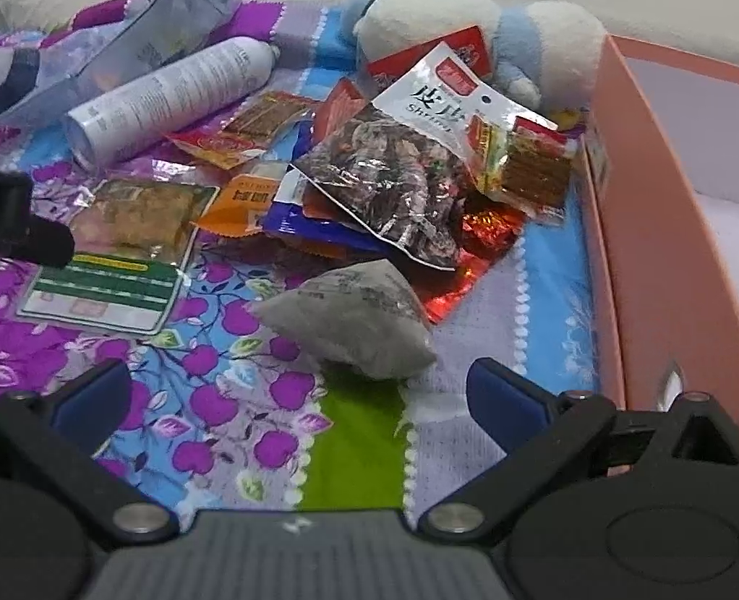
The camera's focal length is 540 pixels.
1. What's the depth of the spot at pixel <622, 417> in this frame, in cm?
9
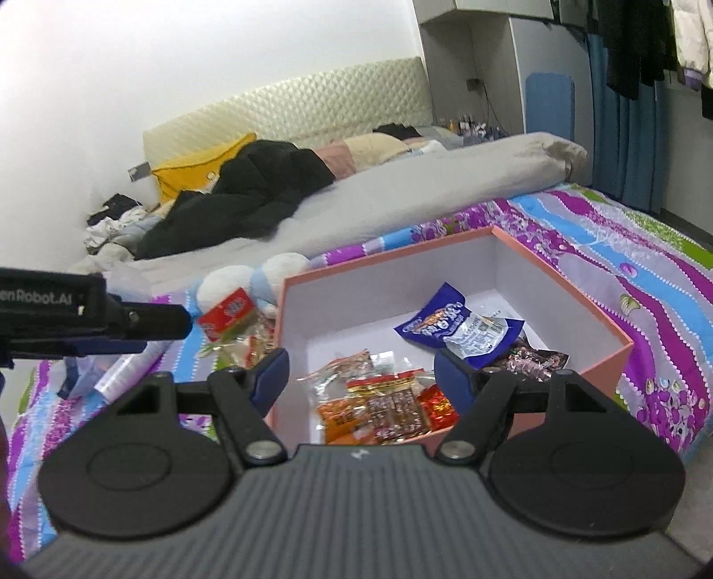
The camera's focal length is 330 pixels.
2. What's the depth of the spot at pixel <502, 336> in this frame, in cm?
39
